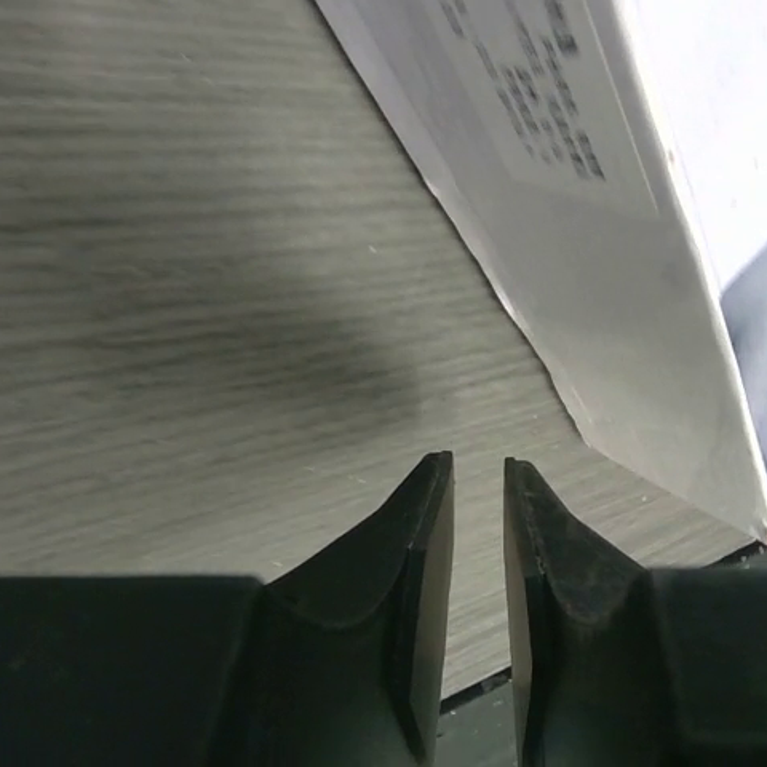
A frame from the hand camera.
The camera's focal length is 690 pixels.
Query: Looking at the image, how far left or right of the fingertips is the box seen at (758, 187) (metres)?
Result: Best guess: 0.041 metres right.
